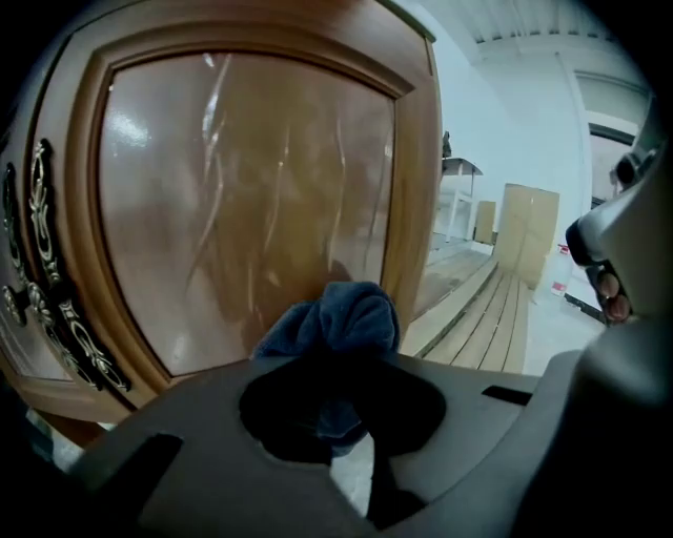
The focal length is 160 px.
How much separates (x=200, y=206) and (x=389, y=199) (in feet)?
0.37

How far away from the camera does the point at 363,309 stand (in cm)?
10.1

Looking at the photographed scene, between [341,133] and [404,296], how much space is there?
0.470 ft

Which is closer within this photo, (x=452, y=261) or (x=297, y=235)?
(x=297, y=235)

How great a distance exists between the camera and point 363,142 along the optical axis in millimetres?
82

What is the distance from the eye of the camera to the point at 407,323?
6.72 inches

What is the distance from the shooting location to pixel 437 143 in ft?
0.34

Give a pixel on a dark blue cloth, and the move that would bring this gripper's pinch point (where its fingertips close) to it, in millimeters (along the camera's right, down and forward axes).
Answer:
(343,324), offset (-3, -16, -13)

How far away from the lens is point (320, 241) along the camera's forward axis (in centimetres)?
9.2

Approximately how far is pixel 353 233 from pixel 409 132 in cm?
8.7

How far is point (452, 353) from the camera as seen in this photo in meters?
0.43

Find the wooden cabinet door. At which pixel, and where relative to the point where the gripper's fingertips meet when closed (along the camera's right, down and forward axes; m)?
(242, 210), offset (-0.052, -0.079, -0.044)

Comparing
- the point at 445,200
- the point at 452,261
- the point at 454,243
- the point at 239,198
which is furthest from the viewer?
the point at 445,200

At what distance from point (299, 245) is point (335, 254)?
0.082 feet

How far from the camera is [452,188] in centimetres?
145.0

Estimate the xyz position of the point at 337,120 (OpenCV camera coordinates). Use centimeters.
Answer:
(0.1, -8.1, 7.0)

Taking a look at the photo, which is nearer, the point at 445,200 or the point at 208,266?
the point at 208,266

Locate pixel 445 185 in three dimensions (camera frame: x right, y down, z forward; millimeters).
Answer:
(1248, -926, 1492)

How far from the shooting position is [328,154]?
0.249 ft

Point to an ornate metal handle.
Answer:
(42,304)
